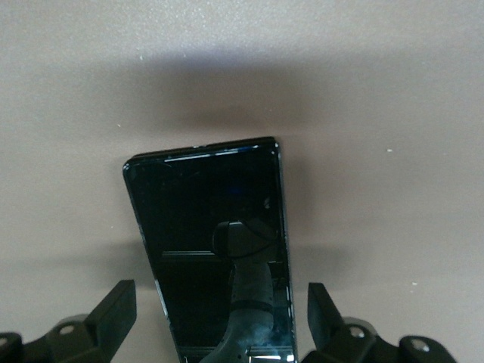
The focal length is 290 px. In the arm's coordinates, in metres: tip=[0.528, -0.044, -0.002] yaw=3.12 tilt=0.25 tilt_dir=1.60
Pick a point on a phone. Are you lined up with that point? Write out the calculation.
Phone: at (205, 219)
Where the gripper would land: (224, 289)
Error right in the picture ≈ -0.007 m
Error up in the picture ≈ 0.048 m
Picture right, in the arm's axes = (cos(yaw), sin(yaw)) = (cos(3.12), sin(3.12)) = (-1.000, 0.022)
Picture up, in the arm's axes = (-sin(yaw), cos(yaw)) = (-0.022, -1.000)
Move = error right × picture right + error up × picture up = -0.007 × (-1.000, 0.022) + 0.048 × (-0.022, -1.000) = (0.006, -0.048) m
Goal = tip + move = (0.528, -0.044) + (0.006, -0.048) = (0.534, -0.092) m
Distance to move = √(0.006² + (-0.048)²) = 0.048 m
Lined up (within 0.02 m)? 0.048 ≥ 0.02, so no
